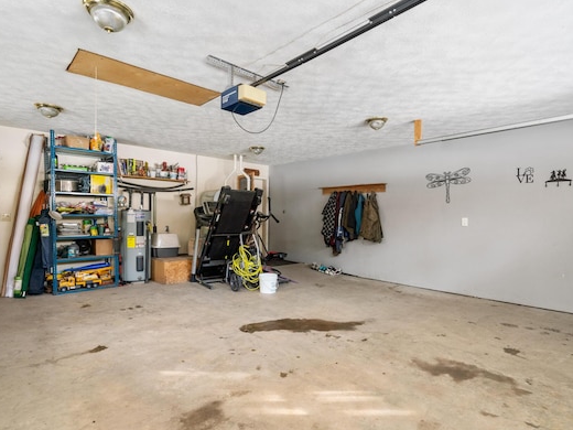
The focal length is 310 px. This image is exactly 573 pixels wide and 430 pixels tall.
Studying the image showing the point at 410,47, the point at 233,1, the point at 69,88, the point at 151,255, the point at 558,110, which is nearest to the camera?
the point at 233,1

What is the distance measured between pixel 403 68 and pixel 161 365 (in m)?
3.23

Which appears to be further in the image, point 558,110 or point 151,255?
point 151,255

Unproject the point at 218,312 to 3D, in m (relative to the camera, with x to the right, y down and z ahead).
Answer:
(-0.84, 1.21, 3.91)

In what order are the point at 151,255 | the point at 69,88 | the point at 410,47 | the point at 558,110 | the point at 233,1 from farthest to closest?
the point at 151,255
the point at 558,110
the point at 69,88
the point at 410,47
the point at 233,1

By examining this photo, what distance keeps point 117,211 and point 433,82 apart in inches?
196

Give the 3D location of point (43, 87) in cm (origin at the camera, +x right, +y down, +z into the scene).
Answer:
(-250, -131, 323)

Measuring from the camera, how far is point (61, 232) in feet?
16.2

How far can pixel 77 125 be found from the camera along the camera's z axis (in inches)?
181

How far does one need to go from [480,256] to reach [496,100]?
237 cm

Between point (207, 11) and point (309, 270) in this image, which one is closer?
point (207, 11)

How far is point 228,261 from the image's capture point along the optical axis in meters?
5.39

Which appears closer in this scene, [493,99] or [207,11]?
[207,11]

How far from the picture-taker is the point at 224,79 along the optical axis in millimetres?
2988

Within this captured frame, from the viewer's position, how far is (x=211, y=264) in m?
5.48

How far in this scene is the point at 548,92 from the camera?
326 centimetres

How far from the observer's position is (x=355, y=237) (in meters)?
6.16

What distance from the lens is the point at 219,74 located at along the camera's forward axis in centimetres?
287

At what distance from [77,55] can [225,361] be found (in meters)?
2.79

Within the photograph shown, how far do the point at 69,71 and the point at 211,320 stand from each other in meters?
2.85

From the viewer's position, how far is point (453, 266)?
5084 millimetres

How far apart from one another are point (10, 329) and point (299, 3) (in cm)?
408

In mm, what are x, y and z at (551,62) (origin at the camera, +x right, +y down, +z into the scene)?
(2200, -1268, 2631)
